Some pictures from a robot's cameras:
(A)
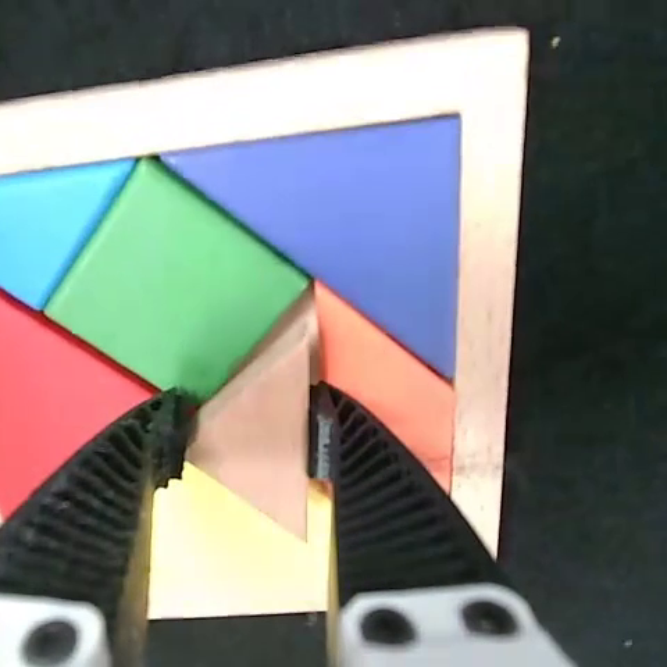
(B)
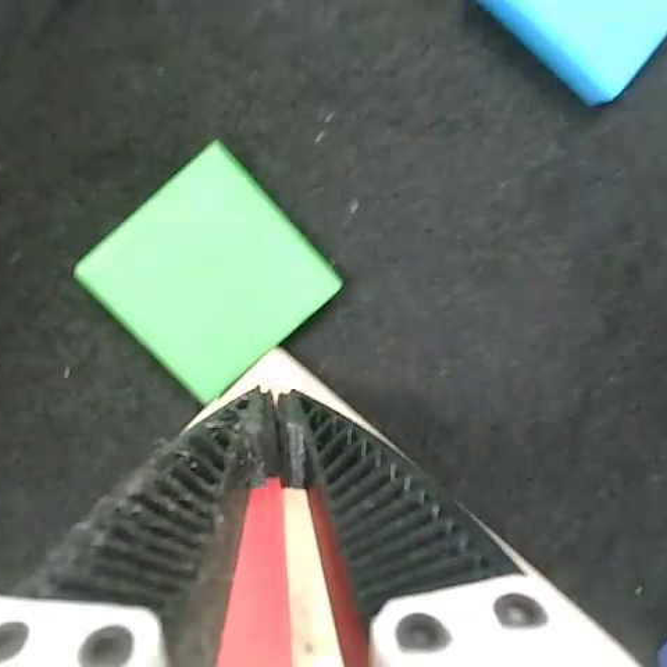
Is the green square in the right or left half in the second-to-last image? left
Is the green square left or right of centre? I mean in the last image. left
